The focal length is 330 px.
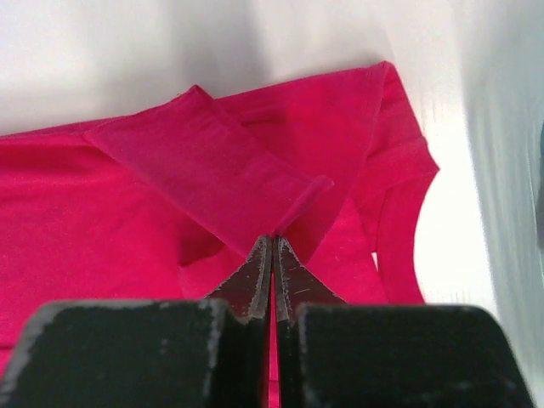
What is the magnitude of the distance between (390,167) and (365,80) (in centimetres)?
6.8

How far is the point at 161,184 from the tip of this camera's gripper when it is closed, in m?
0.11

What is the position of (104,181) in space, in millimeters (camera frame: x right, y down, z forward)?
(-149, -16, 292)

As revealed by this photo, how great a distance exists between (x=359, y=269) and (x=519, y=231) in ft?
0.41

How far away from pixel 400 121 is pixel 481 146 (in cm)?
6.3

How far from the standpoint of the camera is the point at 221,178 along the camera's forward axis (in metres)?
0.23

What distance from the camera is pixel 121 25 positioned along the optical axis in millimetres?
272

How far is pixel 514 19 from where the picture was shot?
0.744 ft

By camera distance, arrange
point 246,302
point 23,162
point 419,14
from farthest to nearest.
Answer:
point 23,162 > point 419,14 > point 246,302

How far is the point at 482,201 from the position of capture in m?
0.25

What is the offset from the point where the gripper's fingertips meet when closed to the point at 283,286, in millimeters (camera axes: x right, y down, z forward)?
(4, 6, -60)

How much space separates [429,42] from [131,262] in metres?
0.30

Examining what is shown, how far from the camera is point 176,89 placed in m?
0.28

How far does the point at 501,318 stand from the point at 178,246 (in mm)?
281

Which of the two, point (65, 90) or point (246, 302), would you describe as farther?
point (65, 90)

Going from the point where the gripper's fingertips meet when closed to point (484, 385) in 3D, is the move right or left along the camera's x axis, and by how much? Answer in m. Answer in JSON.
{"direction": "right", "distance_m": 0.020}

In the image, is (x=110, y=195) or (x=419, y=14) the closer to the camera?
(x=419, y=14)

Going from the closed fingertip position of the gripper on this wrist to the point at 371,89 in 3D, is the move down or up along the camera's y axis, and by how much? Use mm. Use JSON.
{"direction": "up", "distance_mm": 98}

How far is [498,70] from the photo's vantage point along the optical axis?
0.23 metres

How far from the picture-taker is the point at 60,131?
28.5 cm

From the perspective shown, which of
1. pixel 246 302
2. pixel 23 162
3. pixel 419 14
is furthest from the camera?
pixel 23 162

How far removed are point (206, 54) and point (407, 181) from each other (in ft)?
0.61

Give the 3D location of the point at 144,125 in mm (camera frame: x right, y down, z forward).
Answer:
(-96, -56, 250)

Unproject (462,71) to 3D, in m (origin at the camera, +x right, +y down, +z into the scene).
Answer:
(0.137, -0.092, 0.238)

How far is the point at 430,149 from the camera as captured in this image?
0.830 feet

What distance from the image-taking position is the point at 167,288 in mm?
307
